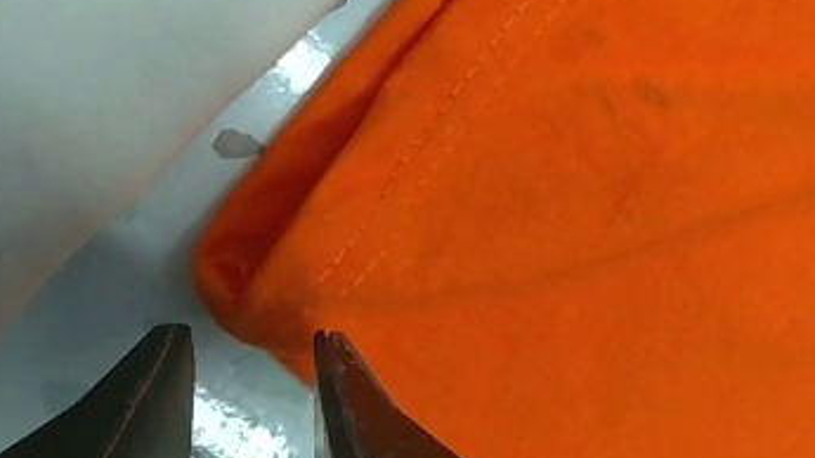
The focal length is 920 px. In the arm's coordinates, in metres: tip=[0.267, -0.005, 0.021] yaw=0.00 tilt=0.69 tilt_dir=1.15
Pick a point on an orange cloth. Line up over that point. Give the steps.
Orange cloth: at (660, 201)
Going straight down, the gripper lands at: (235, 331)
Offset right in the picture ≈ 0.089 m
Offset up in the picture ≈ 0.015 m
Picture right, in the arm's axes = (cos(yaw), sin(yaw)) = (cos(0.00), sin(0.00)) = (1.000, 0.000)
Picture up, in the arm's axes = (-sin(yaw), cos(yaw)) = (0.000, 1.000)
Move = offset right × picture right + offset up × picture up = 0.089 × (1.000, 0.000) + 0.015 × (0.000, 1.000) = (0.089, 0.015) m
Target = tip + move = (0.267, -0.005) + (0.089, 0.015) = (0.356, 0.010) m
Length of the move = √(0.089² + 0.015²) = 0.090 m
Lined up already (within 0.02 m)? 0.090 ≥ 0.02, so no
